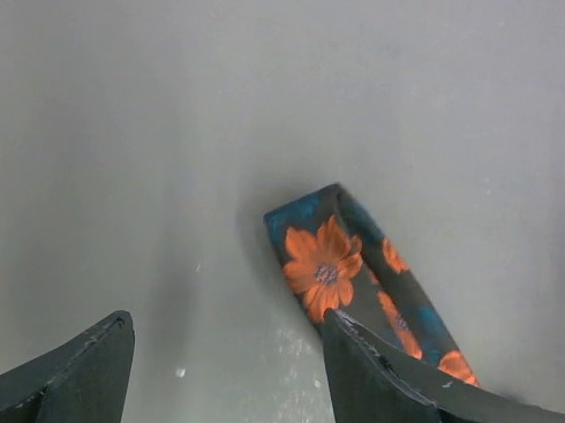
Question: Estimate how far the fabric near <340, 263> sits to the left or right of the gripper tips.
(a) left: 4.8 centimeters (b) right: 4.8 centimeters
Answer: b

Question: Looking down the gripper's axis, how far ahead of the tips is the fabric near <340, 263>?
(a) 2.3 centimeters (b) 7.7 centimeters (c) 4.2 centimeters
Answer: c

